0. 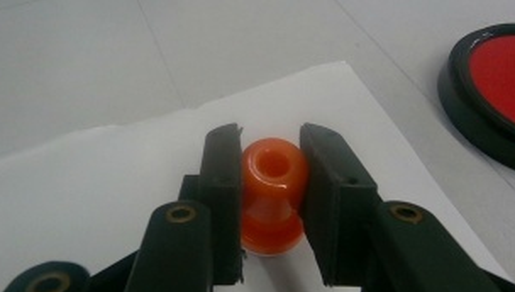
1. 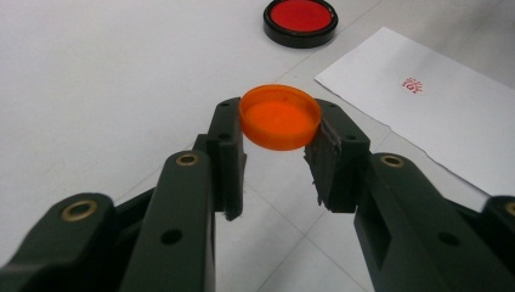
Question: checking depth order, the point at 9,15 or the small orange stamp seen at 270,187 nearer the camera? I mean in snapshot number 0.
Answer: the small orange stamp seen at 270,187

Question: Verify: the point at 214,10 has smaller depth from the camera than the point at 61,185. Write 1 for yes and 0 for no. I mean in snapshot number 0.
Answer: 0

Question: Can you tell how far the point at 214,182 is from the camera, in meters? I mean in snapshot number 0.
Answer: approx. 0.072 meters

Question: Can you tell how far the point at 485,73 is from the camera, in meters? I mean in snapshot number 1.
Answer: approx. 0.219 meters

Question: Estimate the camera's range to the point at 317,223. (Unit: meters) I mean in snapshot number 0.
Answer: approx. 0.081 meters

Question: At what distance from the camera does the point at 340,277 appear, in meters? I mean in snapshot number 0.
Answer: approx. 0.077 meters

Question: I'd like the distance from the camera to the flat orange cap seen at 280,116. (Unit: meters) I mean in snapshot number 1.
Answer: approx. 0.082 meters

